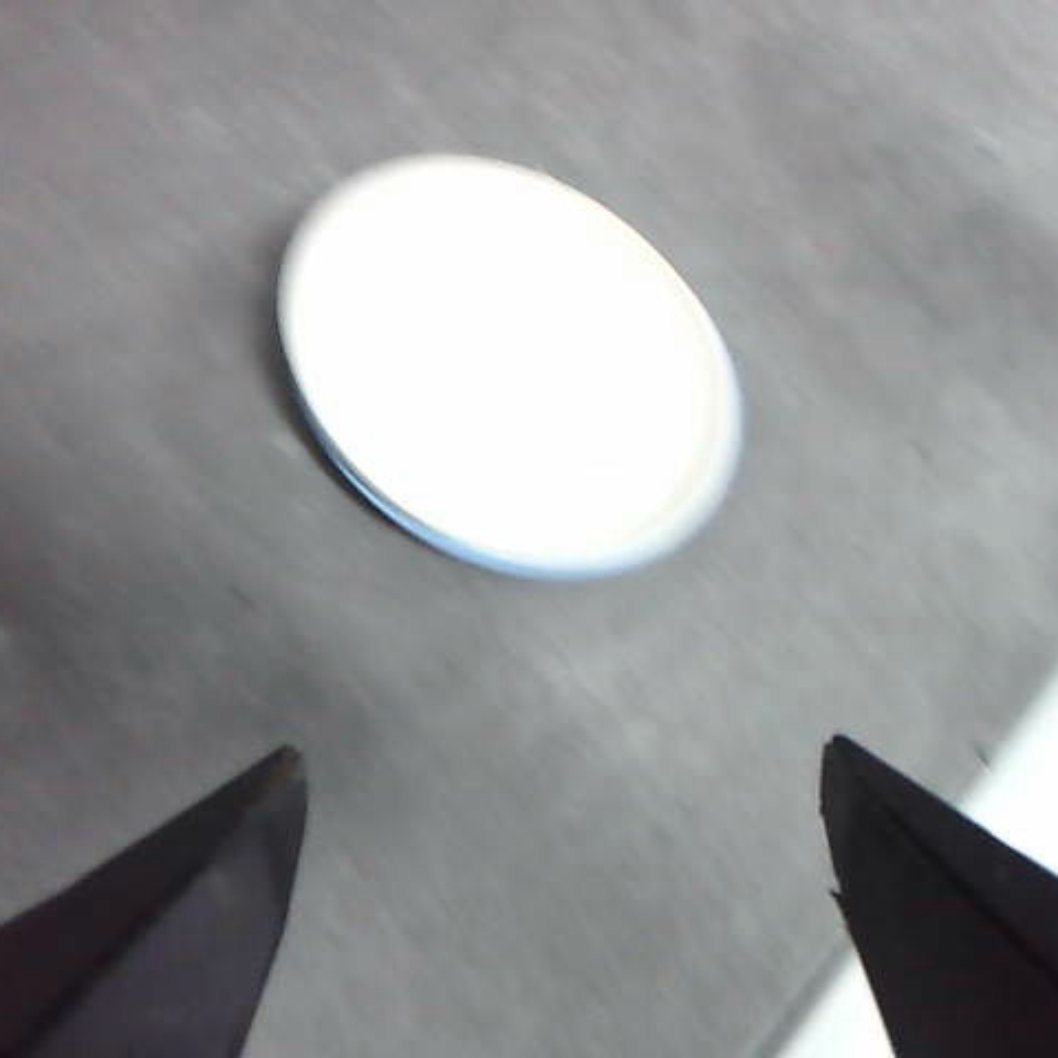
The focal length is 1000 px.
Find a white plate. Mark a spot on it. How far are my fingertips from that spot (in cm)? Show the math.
Where the fingertips would meet: pixel (575, 770), depth ≈ 12.3 cm
White plate: pixel (514, 375), depth ≈ 45.9 cm
Forward = object depth - fingertip depth = 45.9 - 12.3 = 33.6 cm
Right of the fingertips ≈ -2.5 cm
Down from the fingertips ≈ -10.1 cm
Distance = √(forward² + right² + down²) = √(33.6² + (-2.5)² + (-10.1)²) = 35.2 cm
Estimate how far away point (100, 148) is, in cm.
44.0
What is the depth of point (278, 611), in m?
0.379
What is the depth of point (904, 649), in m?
0.471
